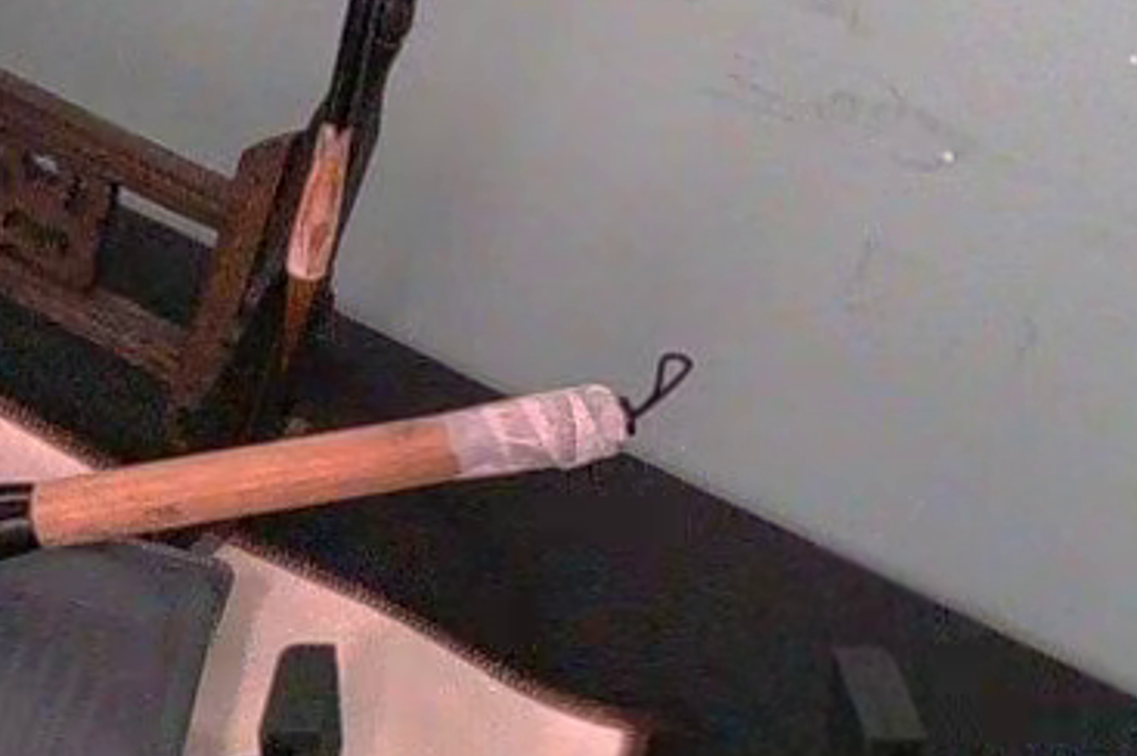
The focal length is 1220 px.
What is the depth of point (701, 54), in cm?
42.0
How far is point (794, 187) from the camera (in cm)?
42.9
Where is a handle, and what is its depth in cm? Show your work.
Position in the image: (559, 429)
Edges: (31, 522), (623, 418)
Apparent size = sqrt((623 - 31)^2 + (522 - 418)^2) = 601 px
True size ≈ 11.5 cm
Distance from the camera = focal length * true size / apparent size = 1220 * 11.5 / 601 = 23.3 cm
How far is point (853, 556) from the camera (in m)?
0.470
